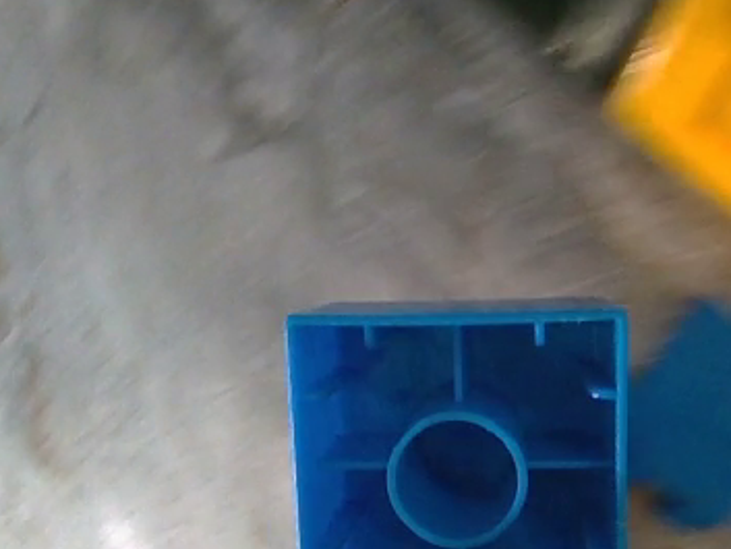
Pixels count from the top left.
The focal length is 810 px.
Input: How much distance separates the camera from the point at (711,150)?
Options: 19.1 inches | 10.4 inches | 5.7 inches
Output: 5.7 inches
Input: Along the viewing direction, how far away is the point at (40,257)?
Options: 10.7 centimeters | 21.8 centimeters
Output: 21.8 centimeters
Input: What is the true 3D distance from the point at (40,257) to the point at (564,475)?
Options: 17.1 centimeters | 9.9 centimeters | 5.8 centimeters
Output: 17.1 centimeters
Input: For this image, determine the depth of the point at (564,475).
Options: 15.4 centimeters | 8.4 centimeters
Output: 8.4 centimeters
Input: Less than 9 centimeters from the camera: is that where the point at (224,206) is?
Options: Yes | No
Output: No
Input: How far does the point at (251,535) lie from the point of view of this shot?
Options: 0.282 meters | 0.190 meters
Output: 0.190 meters
